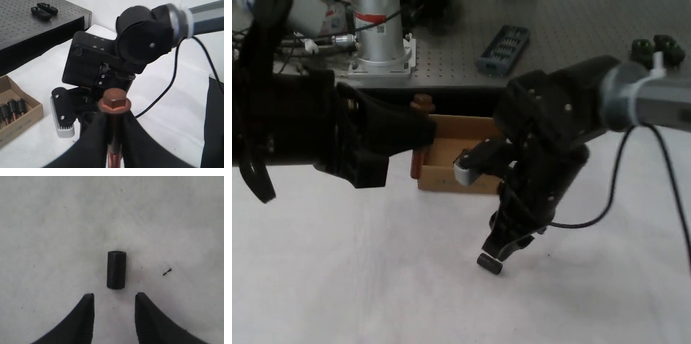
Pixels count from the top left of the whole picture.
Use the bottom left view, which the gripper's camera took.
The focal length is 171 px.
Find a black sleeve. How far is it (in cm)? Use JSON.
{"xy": [116, 269], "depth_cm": 16.3}
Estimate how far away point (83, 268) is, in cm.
17.5
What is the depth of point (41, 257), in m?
0.178
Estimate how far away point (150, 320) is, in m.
0.079
